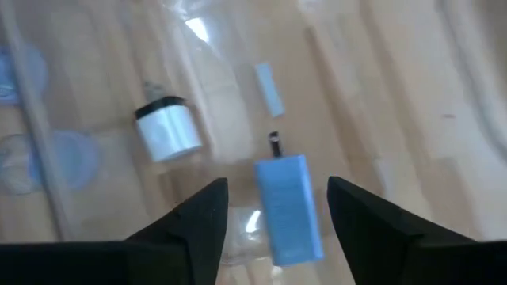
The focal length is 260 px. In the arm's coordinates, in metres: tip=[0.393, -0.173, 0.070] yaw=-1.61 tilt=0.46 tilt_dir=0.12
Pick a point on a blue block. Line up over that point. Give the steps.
Blue block: at (283, 182)
Where the gripper would land: (282, 182)
Gap right in the picture ~ 0.000 m
Gap up in the picture ~ 0.000 m
Picture right, in the arm's axes = (cos(yaw), sin(yaw)) = (cos(-1.61), sin(-1.61)) = (-0.039, -0.999)
Picture up, in the arm's axes = (-sin(yaw), cos(yaw)) = (0.999, -0.039)
Move = gap right * picture right + gap up * picture up = 0.000 * (-0.039, -0.999) + 0.000 * (0.999, -0.039) = (0.000, 0.000) m
Goal = tip + move = (0.393, -0.173) + (0.000, 0.000) = (0.393, -0.173) m
Length of the move = sqrt(0.000**2 + 0.000**2) = 0.000 m
Lined up already (within 0.02 m)? 0.000 < 0.02, so yes
